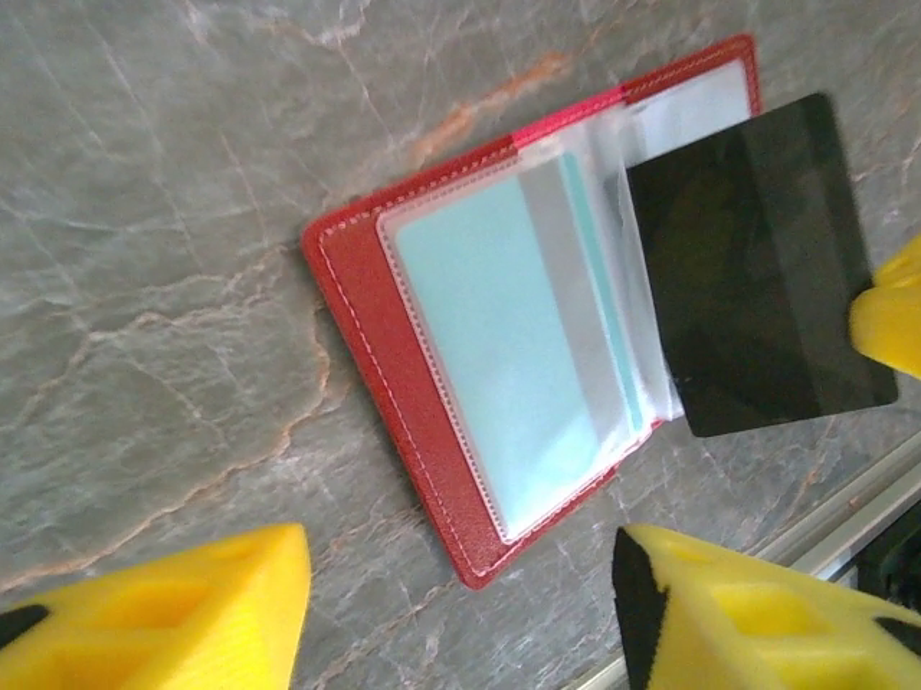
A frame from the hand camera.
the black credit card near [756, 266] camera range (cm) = 15
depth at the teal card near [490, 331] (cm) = 14
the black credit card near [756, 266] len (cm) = 8
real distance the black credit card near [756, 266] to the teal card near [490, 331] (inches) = 3
